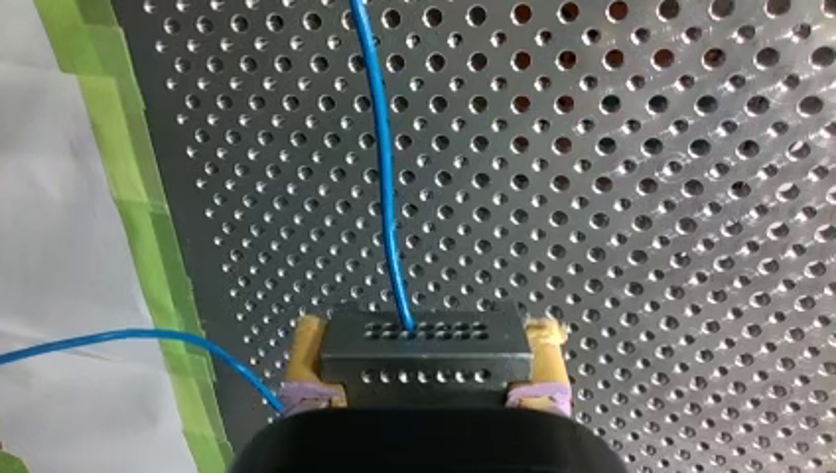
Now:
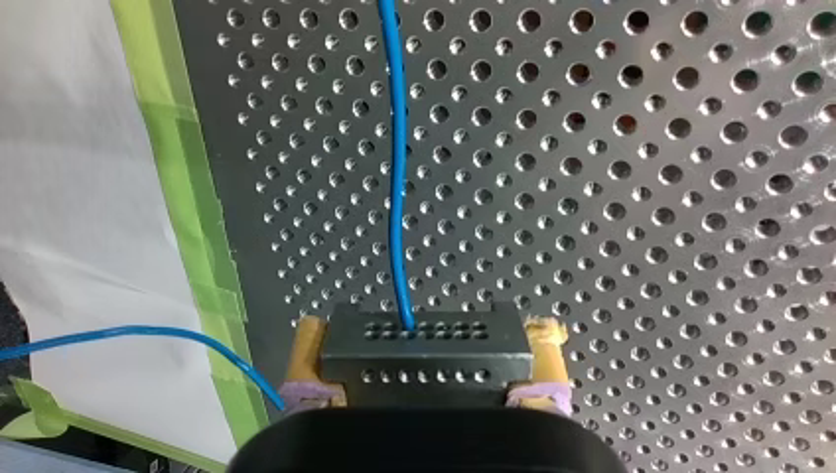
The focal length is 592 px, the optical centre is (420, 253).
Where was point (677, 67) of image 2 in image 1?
[552, 175]
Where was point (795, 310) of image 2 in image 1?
[663, 349]
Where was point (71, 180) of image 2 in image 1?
[48, 264]
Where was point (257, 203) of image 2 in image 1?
[223, 281]
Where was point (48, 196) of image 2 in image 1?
[24, 277]
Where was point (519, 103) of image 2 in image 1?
[438, 200]
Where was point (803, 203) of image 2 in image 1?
[656, 270]
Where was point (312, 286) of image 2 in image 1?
[275, 348]
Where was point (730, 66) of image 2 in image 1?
[590, 174]
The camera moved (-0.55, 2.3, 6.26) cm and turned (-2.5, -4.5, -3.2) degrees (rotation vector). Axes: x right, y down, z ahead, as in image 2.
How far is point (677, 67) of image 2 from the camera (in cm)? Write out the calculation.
In image 1: (552, 175)
Lens distortion: small
With the camera's turn undone = (552, 175) rotated by (2.5, 4.5, 3.2) degrees = (608, 156)
Shift in y = 156 - 67 = 89 px
Pixels from centre = 156 - 253 = -97 px
Depth = (focal length · move down - pixels from centre · move ahead) / shift = (592 · 2.3 - (-97) · 6.26) / 89 = (1361.6 - (-607.22)) / 89 = 1968.82 / 89 = 22.1 cm
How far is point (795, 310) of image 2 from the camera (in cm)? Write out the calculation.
In image 1: (663, 349)
Lens distortion: small
With the camera's turn undone = (663, 349) rotated by (2.5, 4.5, 3.2) degrees = (712, 341)
Shift in x = 712 - 795 = -83 px
Pixels from centre = 712 - 420 = 292 px
Depth = (focal length · move right - pixels from centre · move ahead) / shift = (592 · (-0.55) - 292 · 6.26) / (-83) = (-325.6 - 1827.92) / (-83) = -2153.52 / (-83) = 25.9 cm
